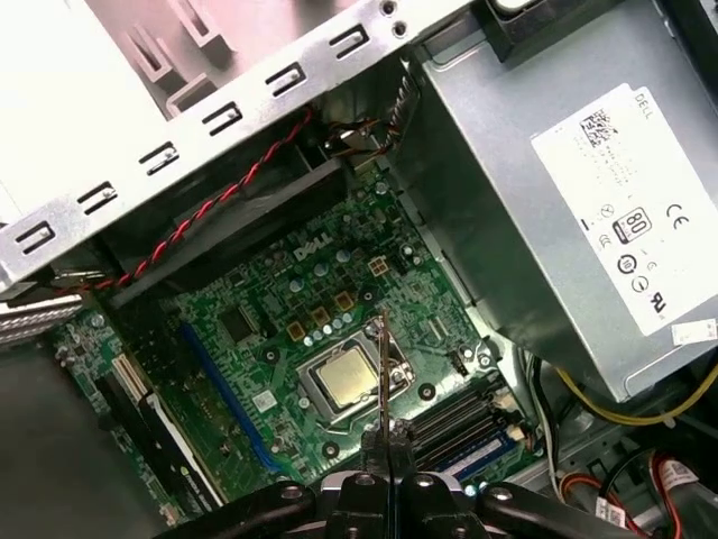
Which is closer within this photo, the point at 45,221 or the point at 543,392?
the point at 45,221

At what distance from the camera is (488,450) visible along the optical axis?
27.5cm

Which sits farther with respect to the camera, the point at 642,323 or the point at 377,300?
the point at 377,300

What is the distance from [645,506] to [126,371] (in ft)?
1.19

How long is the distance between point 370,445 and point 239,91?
0.386ft

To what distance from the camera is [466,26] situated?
14.4cm

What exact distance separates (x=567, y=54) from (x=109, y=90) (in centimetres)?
28.4

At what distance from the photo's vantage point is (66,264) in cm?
15.7

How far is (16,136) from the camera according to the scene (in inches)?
11.60

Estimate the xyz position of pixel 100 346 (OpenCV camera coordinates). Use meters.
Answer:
(-0.171, 0.048, 0.291)

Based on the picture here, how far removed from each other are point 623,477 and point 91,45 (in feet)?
1.53

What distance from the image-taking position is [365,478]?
11.4 cm

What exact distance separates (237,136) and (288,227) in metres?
0.09

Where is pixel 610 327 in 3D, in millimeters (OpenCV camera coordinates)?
(86, 18, 151)

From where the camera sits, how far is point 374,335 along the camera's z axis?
0.952ft

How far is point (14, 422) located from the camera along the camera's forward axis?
0.24m

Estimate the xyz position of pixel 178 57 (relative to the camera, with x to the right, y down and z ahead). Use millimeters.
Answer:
(-119, -143, 290)

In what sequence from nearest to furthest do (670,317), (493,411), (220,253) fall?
(670,317)
(220,253)
(493,411)

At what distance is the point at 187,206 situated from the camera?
14.6 centimetres

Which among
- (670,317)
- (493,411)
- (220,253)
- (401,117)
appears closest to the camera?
(670,317)

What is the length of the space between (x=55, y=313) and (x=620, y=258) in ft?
0.94

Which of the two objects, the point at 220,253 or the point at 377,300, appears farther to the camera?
the point at 377,300

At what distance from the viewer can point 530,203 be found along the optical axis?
148mm
